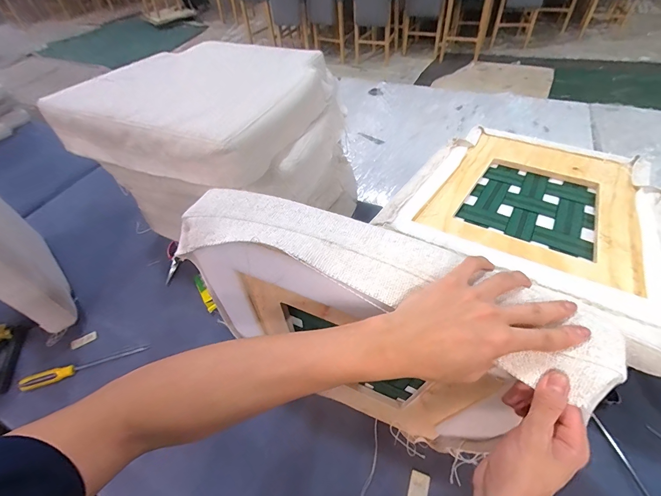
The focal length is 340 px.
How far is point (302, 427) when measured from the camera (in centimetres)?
71.3

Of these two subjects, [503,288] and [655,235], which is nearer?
[503,288]

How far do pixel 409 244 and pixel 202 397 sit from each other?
0.837ft

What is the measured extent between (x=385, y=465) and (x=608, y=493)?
15.70 inches

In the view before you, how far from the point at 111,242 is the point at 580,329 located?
136.5cm

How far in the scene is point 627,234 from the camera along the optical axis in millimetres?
583

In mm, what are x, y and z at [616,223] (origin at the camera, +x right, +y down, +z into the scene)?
(519, -45, 607)

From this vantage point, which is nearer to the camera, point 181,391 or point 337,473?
point 181,391

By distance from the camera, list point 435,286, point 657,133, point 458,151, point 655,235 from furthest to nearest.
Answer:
point 657,133, point 458,151, point 655,235, point 435,286

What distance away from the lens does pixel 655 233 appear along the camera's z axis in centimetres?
57.7

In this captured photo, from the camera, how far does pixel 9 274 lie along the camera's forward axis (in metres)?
0.741

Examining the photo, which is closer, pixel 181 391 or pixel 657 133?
pixel 181 391

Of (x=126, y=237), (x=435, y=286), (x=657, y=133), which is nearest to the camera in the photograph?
(x=435, y=286)

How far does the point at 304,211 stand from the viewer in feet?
1.339

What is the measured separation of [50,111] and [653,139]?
7.366 feet

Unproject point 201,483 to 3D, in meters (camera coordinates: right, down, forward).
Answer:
(-0.258, 0.471, 0.670)

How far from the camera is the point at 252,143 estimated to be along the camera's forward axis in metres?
0.594

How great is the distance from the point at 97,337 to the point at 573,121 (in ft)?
7.207

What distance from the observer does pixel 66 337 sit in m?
0.900

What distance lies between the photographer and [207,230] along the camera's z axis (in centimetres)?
40.6

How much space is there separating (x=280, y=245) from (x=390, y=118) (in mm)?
1677

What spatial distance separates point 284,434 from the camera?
70.9 centimetres

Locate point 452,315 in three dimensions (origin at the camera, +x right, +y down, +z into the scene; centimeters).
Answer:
(10.9, 6.1, 30.0)
